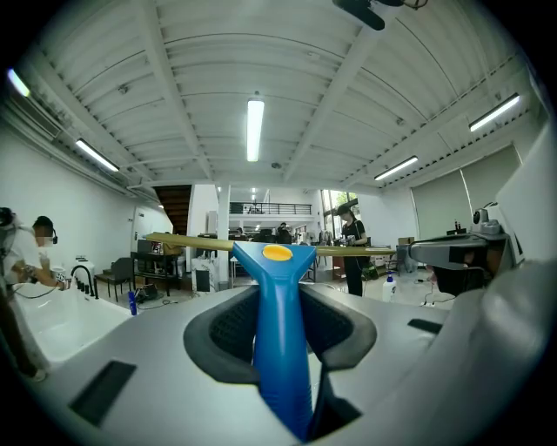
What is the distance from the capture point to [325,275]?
3568 mm

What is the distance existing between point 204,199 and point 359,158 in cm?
478.4

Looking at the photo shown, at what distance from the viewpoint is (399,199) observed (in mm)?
3817

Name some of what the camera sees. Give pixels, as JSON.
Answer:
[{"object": "blue handle", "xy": [281, 331]}]

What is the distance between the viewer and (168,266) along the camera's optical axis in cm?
275.8

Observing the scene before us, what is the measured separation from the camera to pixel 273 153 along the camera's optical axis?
275.5cm

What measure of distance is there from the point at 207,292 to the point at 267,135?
133.25 inches

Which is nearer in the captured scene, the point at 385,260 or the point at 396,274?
the point at 396,274

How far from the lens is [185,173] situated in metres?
3.139

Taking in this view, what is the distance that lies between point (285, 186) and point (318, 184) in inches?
44.64

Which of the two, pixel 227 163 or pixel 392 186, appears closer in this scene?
pixel 227 163

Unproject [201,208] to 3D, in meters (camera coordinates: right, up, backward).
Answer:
(-2.446, 0.375, -3.907)

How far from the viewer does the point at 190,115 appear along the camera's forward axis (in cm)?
152.9

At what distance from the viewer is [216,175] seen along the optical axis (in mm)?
3341

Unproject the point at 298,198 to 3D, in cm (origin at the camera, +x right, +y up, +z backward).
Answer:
(110.1, 114.3, -671.1)

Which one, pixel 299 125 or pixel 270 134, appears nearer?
pixel 299 125

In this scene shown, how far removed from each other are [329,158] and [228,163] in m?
2.485

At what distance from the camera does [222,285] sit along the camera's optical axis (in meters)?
2.818
